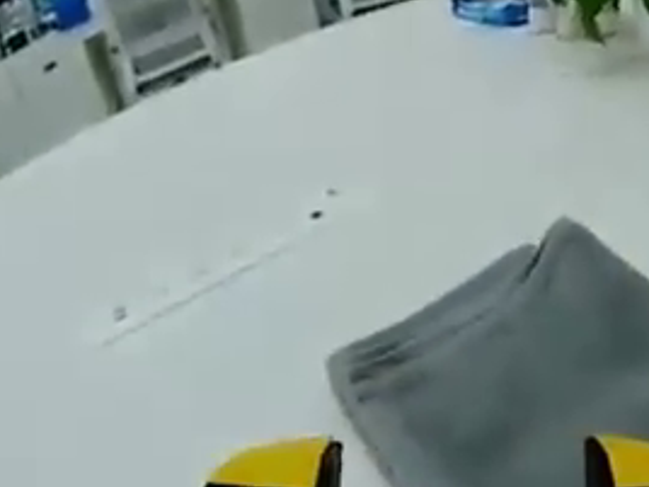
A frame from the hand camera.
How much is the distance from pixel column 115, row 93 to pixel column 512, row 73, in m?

2.310 meters

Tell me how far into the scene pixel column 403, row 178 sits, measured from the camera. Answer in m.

0.486 meters

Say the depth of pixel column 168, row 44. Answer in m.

2.379 meters

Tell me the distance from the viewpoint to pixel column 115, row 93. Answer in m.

2.420 meters

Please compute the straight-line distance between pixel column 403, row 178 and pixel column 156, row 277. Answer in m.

0.256 meters

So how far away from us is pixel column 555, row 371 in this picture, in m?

0.245 meters

